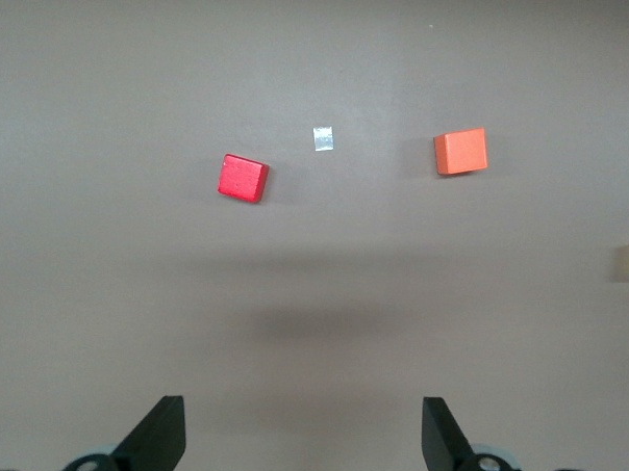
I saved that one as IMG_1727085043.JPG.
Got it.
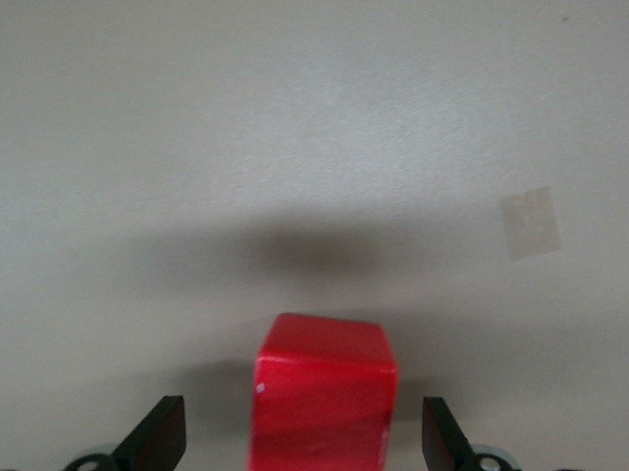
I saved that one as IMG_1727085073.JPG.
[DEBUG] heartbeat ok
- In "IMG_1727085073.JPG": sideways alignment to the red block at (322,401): 0.8 cm to the right
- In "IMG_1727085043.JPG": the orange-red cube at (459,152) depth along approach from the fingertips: 35.2 cm
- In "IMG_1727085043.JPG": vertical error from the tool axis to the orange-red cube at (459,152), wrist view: 15.9 cm up
